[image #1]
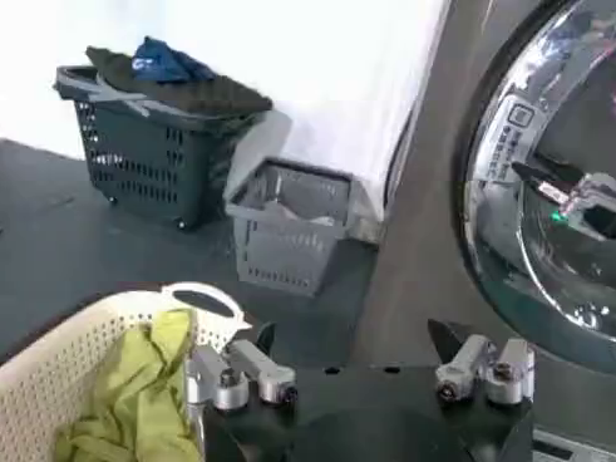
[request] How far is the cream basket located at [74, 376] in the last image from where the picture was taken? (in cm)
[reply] ~58.7 centimetres
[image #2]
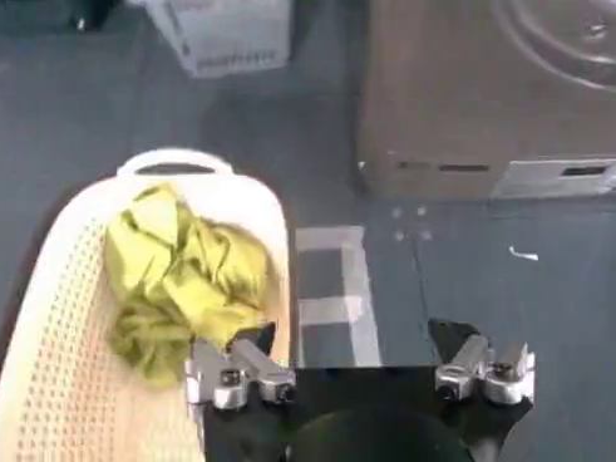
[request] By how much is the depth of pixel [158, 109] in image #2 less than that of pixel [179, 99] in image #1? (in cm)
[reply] 18.2 centimetres
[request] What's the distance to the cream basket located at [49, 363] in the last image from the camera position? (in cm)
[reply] ~46.3 centimetres
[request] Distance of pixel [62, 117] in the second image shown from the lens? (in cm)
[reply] ~82.0 centimetres
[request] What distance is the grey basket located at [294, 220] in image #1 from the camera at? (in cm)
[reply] ~95.7 centimetres
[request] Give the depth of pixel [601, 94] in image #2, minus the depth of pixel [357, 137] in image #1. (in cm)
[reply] -78.0 centimetres
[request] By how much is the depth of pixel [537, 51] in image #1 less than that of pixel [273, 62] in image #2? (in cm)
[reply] 42.8 centimetres
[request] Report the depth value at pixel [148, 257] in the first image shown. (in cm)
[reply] ~108.1 centimetres
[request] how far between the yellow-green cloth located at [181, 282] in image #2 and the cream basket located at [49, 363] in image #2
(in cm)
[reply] ~16.2 centimetres
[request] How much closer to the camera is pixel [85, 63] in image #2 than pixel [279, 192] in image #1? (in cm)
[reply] 46.8 centimetres
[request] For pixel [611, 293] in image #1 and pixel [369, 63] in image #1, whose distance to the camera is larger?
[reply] pixel [369, 63] in image #1
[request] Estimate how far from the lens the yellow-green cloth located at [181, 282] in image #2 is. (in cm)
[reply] ~54.9 centimetres
